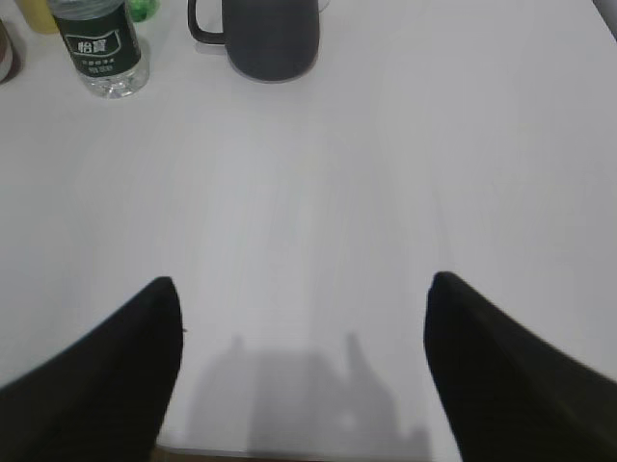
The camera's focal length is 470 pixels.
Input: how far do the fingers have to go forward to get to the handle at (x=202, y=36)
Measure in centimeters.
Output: 37.3
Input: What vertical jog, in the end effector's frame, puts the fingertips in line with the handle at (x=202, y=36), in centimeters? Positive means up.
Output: 4.1
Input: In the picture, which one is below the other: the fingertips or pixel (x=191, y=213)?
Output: the fingertips
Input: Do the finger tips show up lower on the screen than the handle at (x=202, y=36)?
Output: yes
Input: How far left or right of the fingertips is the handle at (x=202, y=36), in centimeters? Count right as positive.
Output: -8.8
